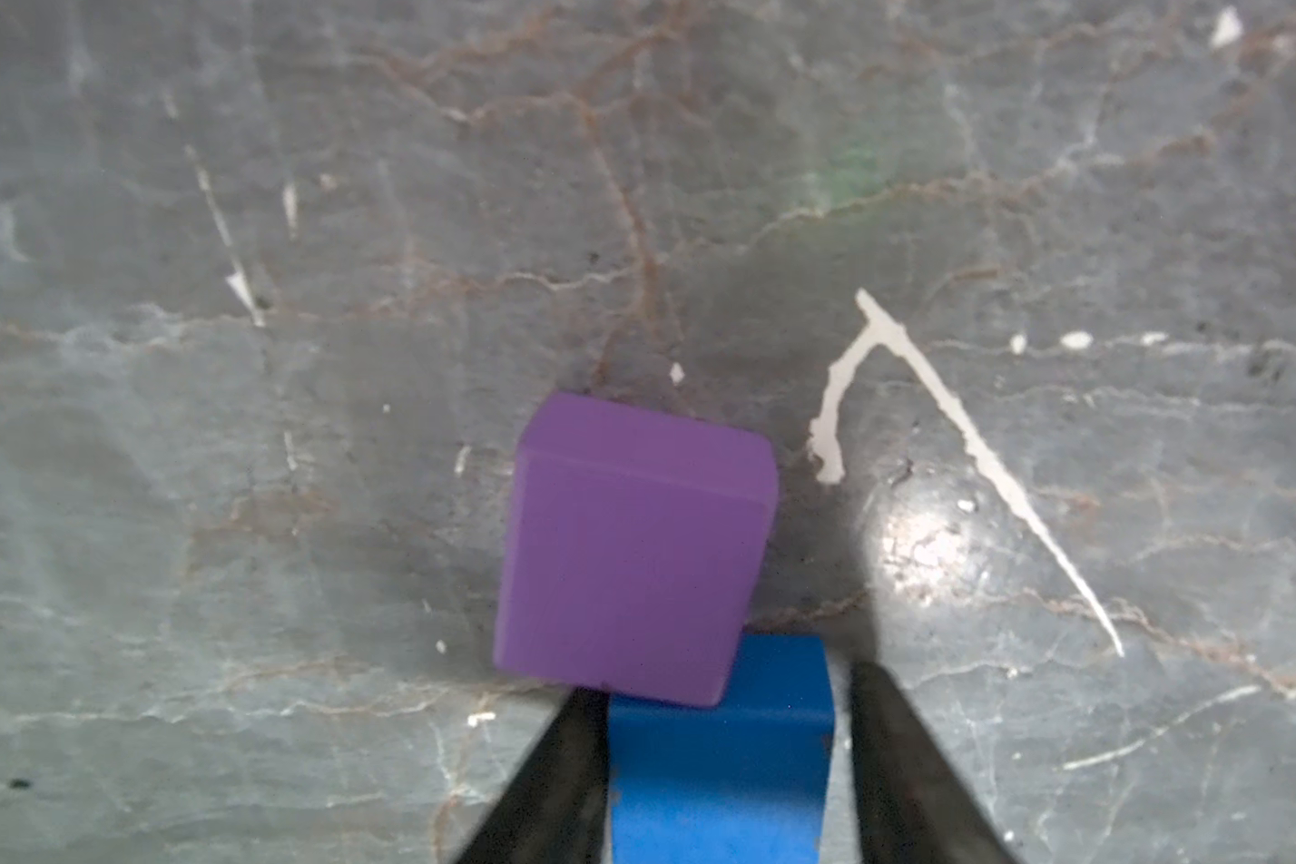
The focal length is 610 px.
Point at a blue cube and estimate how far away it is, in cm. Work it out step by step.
Position in the image: (723, 772)
Opposite edges: (610, 753), (829, 753)
Span in the image = 829 - 610 = 219 px
Physical span ~ 2.9 cm
Distance = focal length * physical span / span in the image = 610 * 2.9 / 219 = 8.1 cm
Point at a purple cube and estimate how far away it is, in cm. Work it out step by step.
Position in the image: (644, 496)
Opposite edges: (508, 526), (756, 578)
Span in the image = sqrt((756 - 508)**2 + (578 - 526)**2) = 253 px
Physical span ~ 2.9 cm
Distance = focal length * physical span / span in the image = 610 * 2.9 / 253 = 7.0 cm
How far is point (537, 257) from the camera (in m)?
0.073
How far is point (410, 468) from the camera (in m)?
0.083
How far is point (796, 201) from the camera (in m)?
0.071
